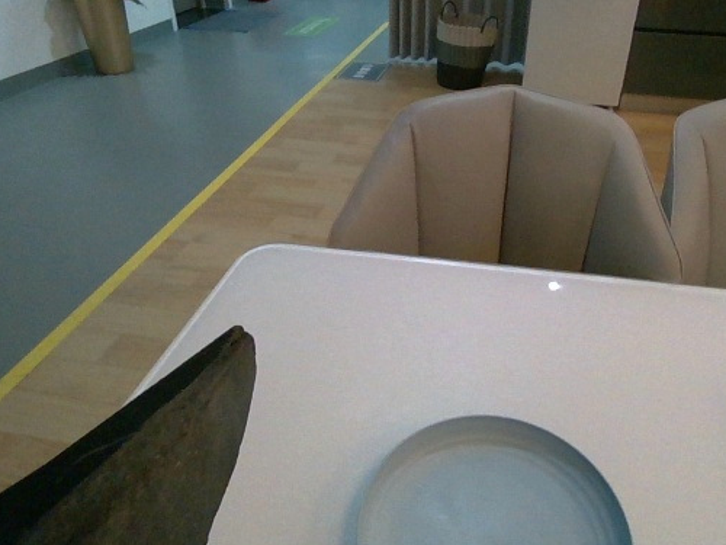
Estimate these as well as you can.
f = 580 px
According to the wrist camera, the plate seen at <488, 493> sits relative to the claw's center line at 35 centimetres down.
The left/right displacement of the plate seen at <488, 493> relative to the tool tip is 3 centimetres right.
Along the tool axis, the plate seen at <488, 493> sits beyond the tool tip by 22 centimetres.
